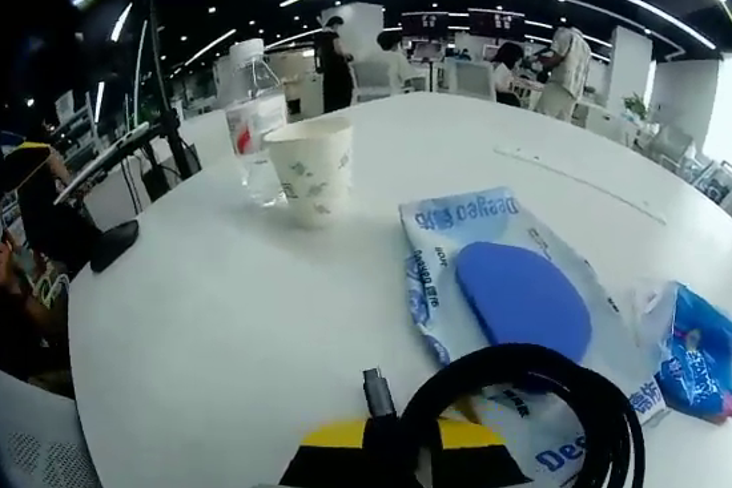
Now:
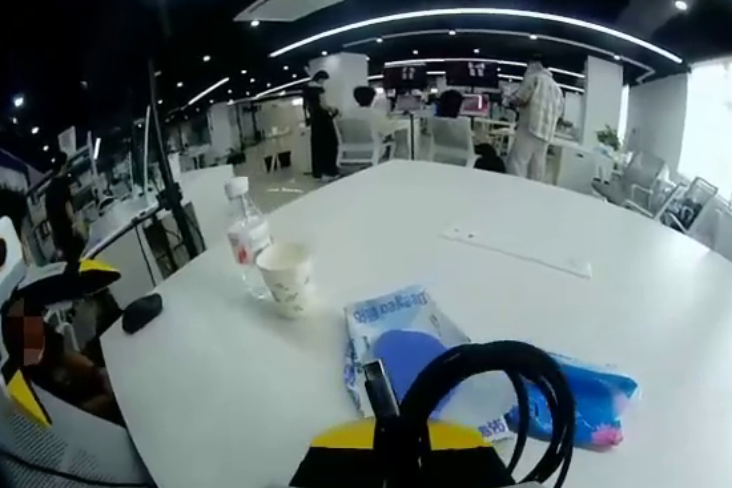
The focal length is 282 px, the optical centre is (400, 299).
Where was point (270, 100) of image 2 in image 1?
[280, 51]
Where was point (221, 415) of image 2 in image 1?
[193, 381]
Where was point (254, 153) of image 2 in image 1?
hidden
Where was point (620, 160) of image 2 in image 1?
[647, 129]
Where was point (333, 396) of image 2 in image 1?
[392, 346]
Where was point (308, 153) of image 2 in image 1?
[319, 99]
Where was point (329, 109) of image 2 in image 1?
[343, 55]
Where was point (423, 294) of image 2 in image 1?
[512, 200]
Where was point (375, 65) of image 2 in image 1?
[392, 18]
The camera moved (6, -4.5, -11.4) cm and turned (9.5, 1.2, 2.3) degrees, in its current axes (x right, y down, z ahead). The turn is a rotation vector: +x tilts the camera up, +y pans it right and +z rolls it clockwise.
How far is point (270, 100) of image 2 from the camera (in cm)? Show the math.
In image 1: (280, 51)
Lens distortion: too large to triangulate
Estimated depth ≈ 412.1 cm
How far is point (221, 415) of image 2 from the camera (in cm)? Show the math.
In image 1: (193, 381)
Lens distortion: too large to triangulate
Estimated depth ≈ 23.3 cm
